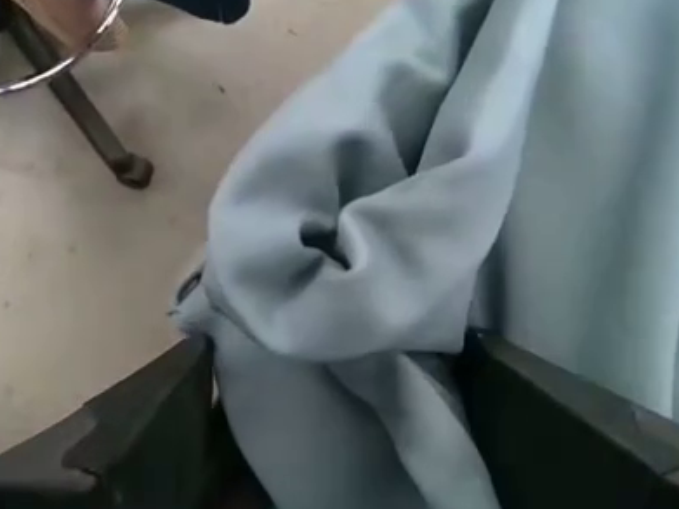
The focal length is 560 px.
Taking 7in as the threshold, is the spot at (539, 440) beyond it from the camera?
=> No.
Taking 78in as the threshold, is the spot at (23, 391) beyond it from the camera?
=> No.
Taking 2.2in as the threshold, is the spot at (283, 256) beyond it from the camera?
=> Yes.
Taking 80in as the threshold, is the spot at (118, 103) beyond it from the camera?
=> No.
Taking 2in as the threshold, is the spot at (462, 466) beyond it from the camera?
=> Yes.
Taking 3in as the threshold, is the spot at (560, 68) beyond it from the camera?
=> Yes.
